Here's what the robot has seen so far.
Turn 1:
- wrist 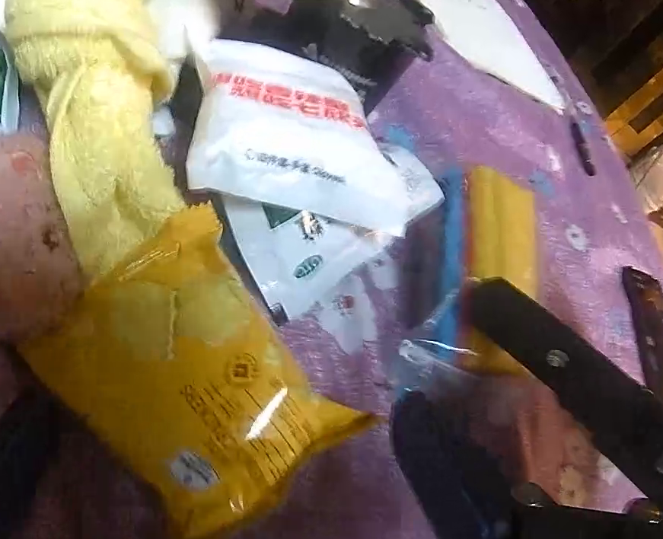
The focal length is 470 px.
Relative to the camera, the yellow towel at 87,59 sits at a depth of 10.4 cm.
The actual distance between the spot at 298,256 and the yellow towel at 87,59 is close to 8.5 cm.
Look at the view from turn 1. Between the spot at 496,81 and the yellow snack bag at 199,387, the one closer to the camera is the yellow snack bag at 199,387.
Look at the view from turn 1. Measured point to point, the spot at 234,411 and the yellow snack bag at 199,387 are 0.9 cm apart.
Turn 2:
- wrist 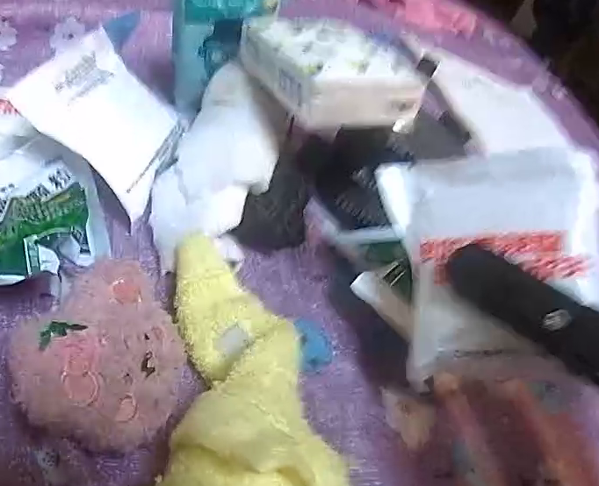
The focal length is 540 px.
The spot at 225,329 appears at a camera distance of 16.5 cm.
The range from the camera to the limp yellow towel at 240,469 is 12.4 cm.
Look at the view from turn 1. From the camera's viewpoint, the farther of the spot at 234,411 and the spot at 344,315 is the spot at 344,315.
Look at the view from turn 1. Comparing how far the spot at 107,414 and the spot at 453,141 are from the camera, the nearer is the spot at 107,414.
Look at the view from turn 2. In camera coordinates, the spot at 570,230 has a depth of 15.4 cm.
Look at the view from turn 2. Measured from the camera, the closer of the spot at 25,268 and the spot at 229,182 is the spot at 25,268.
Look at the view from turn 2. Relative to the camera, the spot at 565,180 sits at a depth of 16.0 cm.
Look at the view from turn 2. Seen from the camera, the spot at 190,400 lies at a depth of 16.2 cm.
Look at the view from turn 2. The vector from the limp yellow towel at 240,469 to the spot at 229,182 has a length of 11.8 cm.
